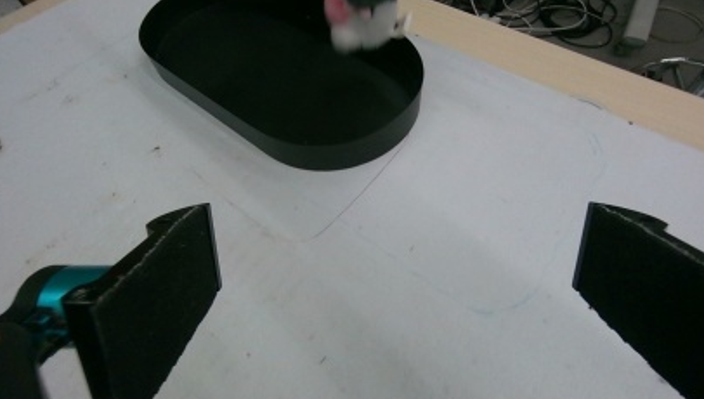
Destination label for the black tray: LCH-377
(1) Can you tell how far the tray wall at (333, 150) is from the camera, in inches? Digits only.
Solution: 10.5
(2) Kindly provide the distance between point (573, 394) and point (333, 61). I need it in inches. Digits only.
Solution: 12.2
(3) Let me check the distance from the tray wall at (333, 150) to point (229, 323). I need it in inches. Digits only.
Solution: 5.2
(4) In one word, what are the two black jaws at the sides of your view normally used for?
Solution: Gripping
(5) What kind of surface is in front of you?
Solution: A white tabletop with marks
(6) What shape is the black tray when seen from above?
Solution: A long oval with rounded ends
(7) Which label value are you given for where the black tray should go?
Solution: LCH-377
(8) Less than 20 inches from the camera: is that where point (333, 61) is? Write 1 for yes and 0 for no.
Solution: 1
